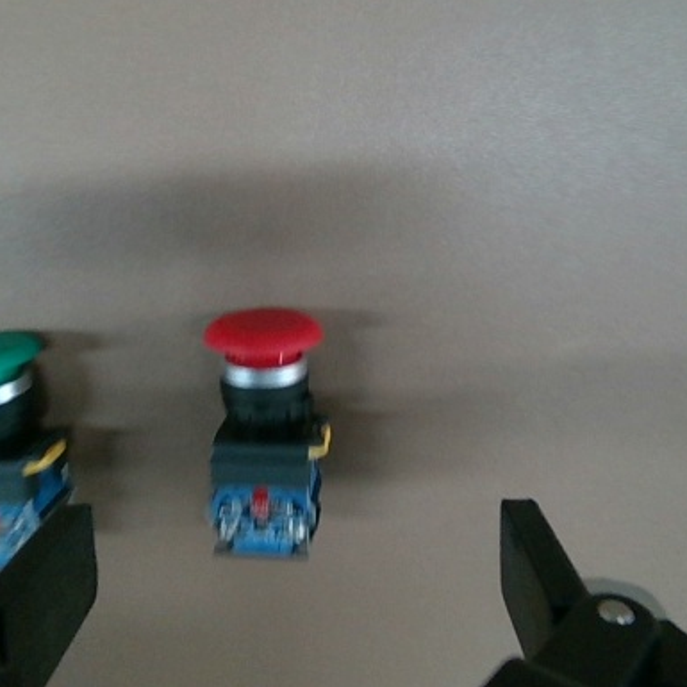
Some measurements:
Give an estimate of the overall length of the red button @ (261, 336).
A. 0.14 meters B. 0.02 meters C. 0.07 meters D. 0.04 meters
D
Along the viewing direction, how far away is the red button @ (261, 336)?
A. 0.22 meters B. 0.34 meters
A
